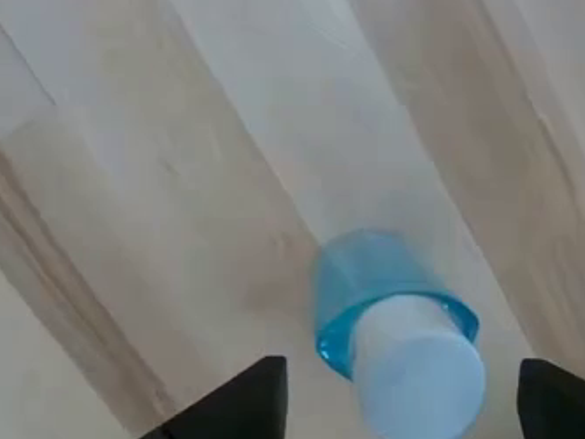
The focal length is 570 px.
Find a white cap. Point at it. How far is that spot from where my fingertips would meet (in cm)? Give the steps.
Where the fingertips would meet: at (404, 380), depth ≈ 10.9 cm
White cap: at (417, 362), depth ≈ 10.0 cm
Forward = object depth - fingertip depth = 10.0 - 10.9 = -0.9 cm
Right of the fingertips ≈ 0.1 cm
Down from the fingertips ≈ -0.5 cm
Total distance = √(forward² + right² + down²) = √((-0.9)² + 0.1² + (-0.5)²) = 1.0 cm
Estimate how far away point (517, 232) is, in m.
0.184
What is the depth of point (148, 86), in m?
0.164
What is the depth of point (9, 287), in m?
0.173
